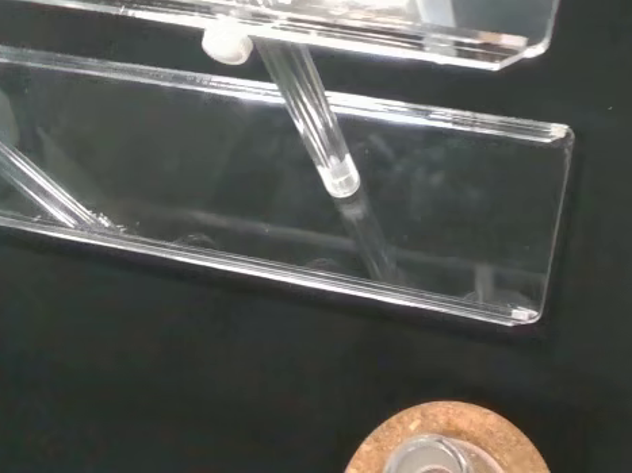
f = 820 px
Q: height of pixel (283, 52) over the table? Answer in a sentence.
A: It's 0.109 m up.
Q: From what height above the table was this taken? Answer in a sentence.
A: It's 0.334 m up.
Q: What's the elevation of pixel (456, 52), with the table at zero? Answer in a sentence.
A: Its height is 0.172 m.
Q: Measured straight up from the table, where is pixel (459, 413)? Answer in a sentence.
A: Its height is 0.027 m.
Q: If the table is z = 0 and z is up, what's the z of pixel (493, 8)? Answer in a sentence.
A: Its height is 0.177 m.
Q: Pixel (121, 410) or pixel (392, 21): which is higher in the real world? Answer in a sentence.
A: Pixel (392, 21) is higher.
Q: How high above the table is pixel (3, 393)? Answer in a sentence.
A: It's 0.000 m up.
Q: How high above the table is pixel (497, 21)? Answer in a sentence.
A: Its height is 0.177 m.
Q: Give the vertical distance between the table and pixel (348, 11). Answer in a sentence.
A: It's 0.176 m up.
